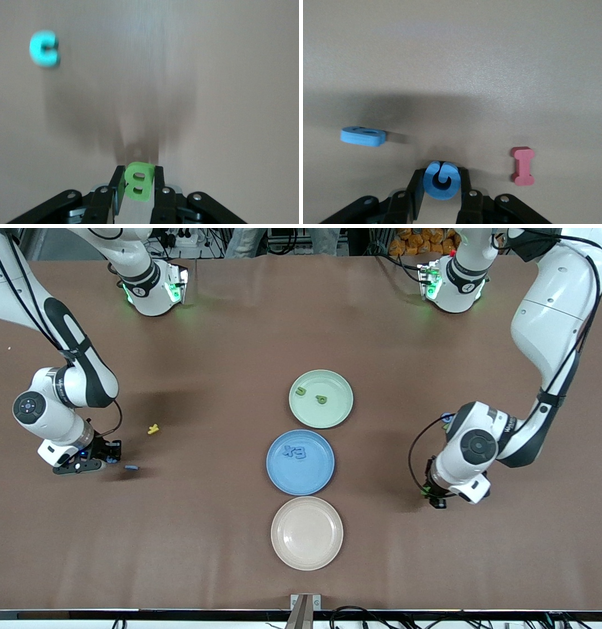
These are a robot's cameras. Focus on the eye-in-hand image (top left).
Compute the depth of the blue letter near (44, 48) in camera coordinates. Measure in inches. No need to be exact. 6 inches.
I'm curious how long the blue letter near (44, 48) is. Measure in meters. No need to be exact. 0.03 meters.
